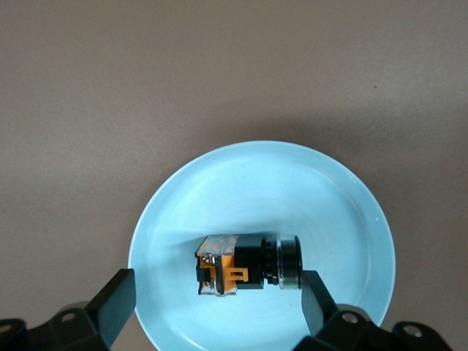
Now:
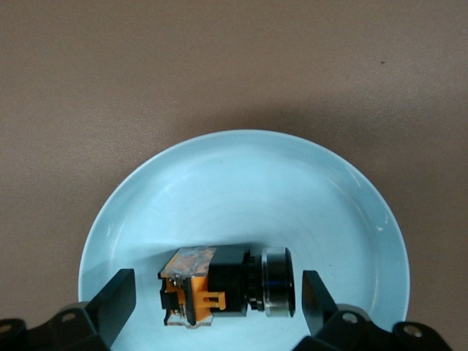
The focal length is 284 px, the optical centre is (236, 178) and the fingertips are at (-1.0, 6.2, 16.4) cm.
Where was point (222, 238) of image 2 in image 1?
[242, 227]
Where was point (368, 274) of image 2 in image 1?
[362, 262]
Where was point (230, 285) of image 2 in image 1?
[251, 262]
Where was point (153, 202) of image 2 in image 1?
[187, 198]
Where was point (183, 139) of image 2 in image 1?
[211, 148]
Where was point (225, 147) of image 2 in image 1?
[247, 154]
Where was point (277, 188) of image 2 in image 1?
[288, 188]
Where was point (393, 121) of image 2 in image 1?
[383, 134]
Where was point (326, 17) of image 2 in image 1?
[330, 50]
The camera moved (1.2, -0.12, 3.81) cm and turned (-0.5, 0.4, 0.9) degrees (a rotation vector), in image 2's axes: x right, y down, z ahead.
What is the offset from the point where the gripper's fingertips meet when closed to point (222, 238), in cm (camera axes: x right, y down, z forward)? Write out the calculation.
In image 1: (242, 227)
Lens distortion: small
With the camera's turn undone = (242, 227) rotated by (0.5, -0.4, -0.9) degrees = (241, 224)
Parallax in x = 241 - 222 = 19 px
Pixels from centre = 241 - 236 = 5 px
Depth = (focal length * move right - pixels from centre * move ahead) / parallax = (284 * 1.2 - 5 * 3.81) / 19 = (340.8 - 19.05) / 19 = 321.75 / 19 = 16.9 cm
Right of the camera = (x - centre x) * depth / focal length = (222 - 236) * 16.9 / 284 = -0.8 cm
Down from the camera = (y - centre y) * depth / focal length = (238 - 178) * 16.9 / 284 = 3.6 cm
From the fingertips = (right, down, depth) - fingertips = (-0.8, 3.6, 16.9) - (-1.0, 6.2, 16.4) = (0.2, -2.6, 0.5) cm
Between the fingers? no
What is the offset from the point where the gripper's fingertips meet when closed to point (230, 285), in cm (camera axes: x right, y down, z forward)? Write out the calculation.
In image 1: (251, 262)
Lens distortion: small
With the camera's turn undone = (251, 262) rotated by (0.5, -0.4, -0.9) degrees = (250, 259)
Parallax in y = 259 - 285 = -26 px
Pixels from centre = 259 - 178 = 81 px
Depth = (focal length * move down - pixels from centre * move ahead) / parallax = (284 * (-0.12) - 81 * 3.81) / (-26) = (-34.08 - 308.61) / (-26) = -342.69 / (-26) = 13.2 cm
Right of the camera = (x - centre x) * depth / focal length = (230 - 236) * 13.2 / 284 = -0.3 cm
Down from the camera = (y - centre y) * depth / focal length = (285 - 178) * 13.2 / 284 = 5.0 cm
From the fingertips = (right, down, depth) - fingertips = (-0.3, 5.0, 13.2) - (-1.0, 6.2, 16.4) = (0.7, -1.2, -3.2) cm
Between the fingers? maybe
